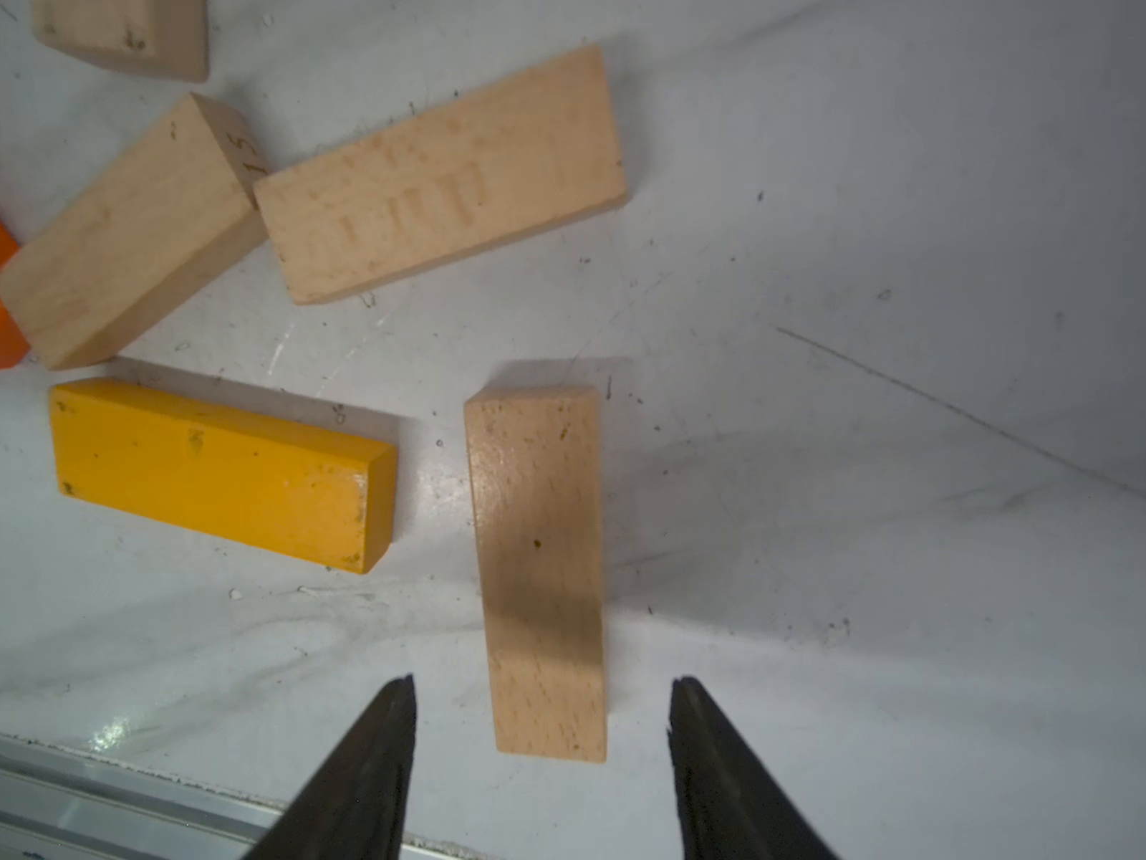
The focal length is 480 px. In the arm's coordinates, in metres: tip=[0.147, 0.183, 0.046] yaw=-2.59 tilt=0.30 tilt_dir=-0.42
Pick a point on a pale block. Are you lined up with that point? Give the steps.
Pale block: at (538, 566)
Going straight down, the gripper lands at: (560, 641)
Error right in the picture: about -0.004 m
Error up in the picture: about 0.018 m
Picture right, in the arm's axes = (cos(yaw), sin(yaw)) = (cos(-2.59), sin(-2.59)) = (-0.852, -0.524)
Picture up, in the arm's axes = (-sin(yaw), cos(yaw)) = (0.524, -0.852)
Move = error right * picture right + error up * picture up = -0.004 * (-0.852, -0.524) + 0.018 * (0.524, -0.852) = (0.013, -0.013) m
New position = tip + move = (0.147, 0.183) + (0.013, -0.013) = (0.160, 0.170) m
Distance to move = sqrt(0.013^2 + (-0.013)^2) = 0.018 m
Lined up (within 0.02 m)? 0.018 < 0.02, so yes
